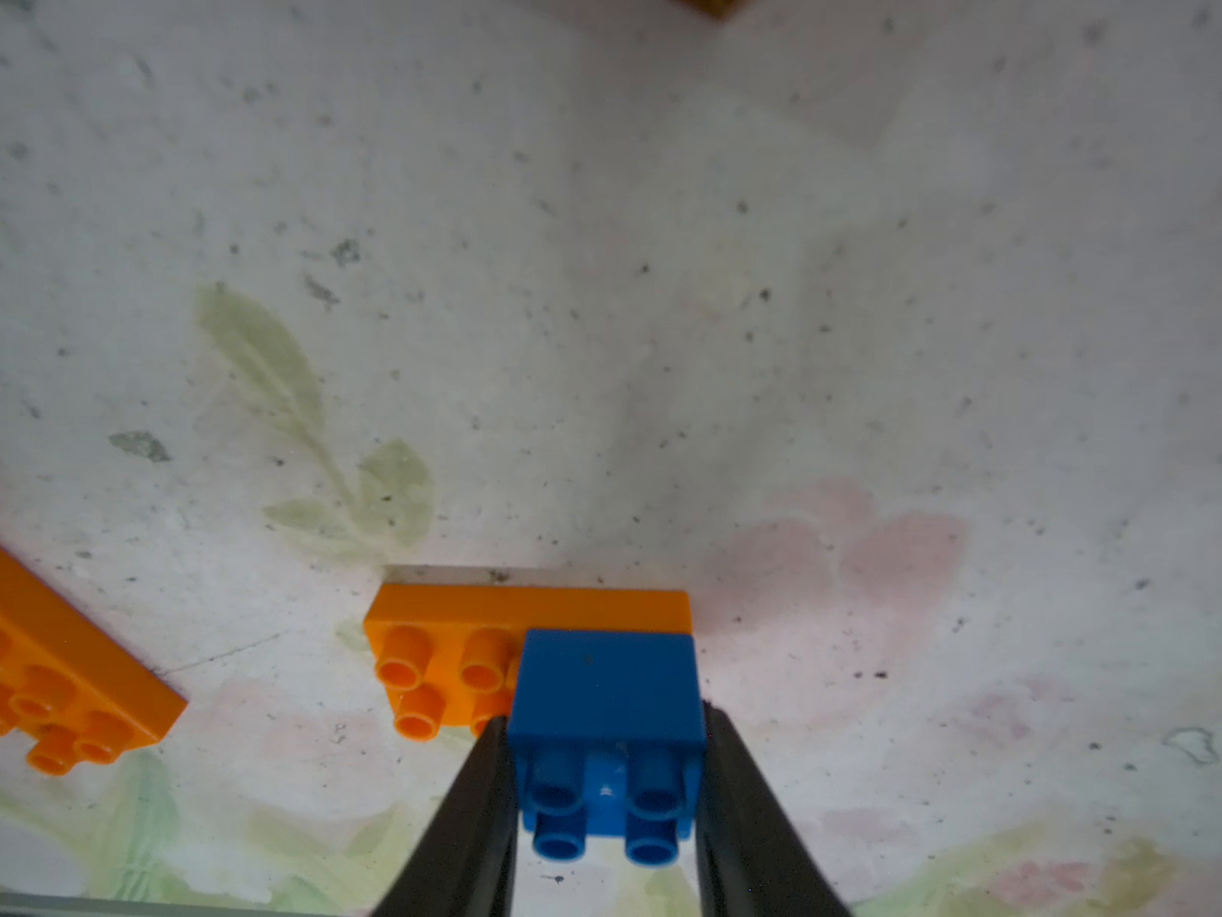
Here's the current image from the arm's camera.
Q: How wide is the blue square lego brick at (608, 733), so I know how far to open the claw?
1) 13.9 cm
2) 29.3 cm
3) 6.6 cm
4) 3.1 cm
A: 4
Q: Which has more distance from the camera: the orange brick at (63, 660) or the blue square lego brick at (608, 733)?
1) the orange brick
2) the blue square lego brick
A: 1
